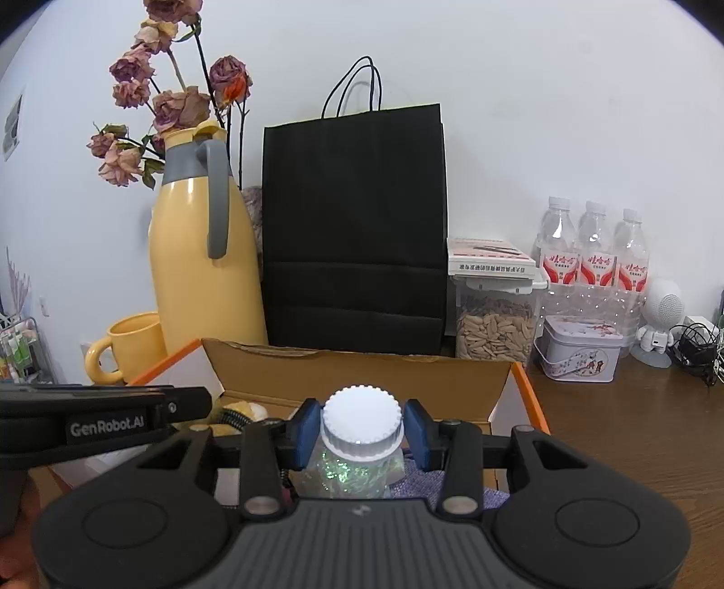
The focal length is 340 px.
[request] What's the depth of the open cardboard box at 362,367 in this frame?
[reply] 30.8 cm
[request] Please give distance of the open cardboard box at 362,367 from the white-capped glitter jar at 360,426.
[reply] 17.8 cm
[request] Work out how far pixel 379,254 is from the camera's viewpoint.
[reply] 41.1 cm
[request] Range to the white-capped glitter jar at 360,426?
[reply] 12.9 cm
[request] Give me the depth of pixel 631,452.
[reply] 22.9 cm
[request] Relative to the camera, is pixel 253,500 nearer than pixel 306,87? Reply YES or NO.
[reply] YES
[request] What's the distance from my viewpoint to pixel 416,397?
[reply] 30.7 cm
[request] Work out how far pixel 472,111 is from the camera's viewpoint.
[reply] 40.5 cm
